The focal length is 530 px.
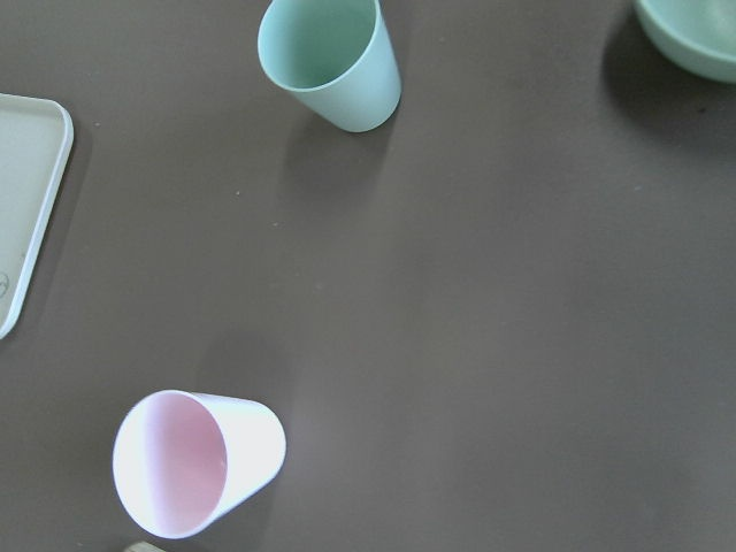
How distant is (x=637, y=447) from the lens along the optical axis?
28.9cm

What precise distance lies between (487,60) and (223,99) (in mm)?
205

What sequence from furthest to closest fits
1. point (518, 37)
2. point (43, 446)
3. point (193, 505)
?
point (43, 446) > point (518, 37) > point (193, 505)

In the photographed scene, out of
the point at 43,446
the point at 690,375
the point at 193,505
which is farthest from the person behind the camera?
the point at 43,446

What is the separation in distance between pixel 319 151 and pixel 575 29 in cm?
18.7

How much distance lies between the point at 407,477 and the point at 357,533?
0.048 metres

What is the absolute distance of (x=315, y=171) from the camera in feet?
1.257

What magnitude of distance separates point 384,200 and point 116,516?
301 mm

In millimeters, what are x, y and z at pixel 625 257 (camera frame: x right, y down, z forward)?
(148, -10, 307)

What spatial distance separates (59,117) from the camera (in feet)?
1.554

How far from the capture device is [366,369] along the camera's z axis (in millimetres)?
346

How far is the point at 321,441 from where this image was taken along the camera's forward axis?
348mm

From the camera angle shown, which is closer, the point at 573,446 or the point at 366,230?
the point at 573,446

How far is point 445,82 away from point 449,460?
0.247 meters

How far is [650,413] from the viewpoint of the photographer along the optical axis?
0.290 m

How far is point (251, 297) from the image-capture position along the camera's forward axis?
1.255 feet

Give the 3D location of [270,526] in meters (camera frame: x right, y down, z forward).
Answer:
(-0.065, 0.165, 0.349)

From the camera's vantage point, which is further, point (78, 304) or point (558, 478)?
point (78, 304)

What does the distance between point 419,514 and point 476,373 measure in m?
0.092

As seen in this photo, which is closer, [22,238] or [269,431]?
[269,431]

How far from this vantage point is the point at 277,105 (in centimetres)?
40.4

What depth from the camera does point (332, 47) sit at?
1.203 ft

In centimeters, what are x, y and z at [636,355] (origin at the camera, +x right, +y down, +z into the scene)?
(14.9, 4.6, 29.7)
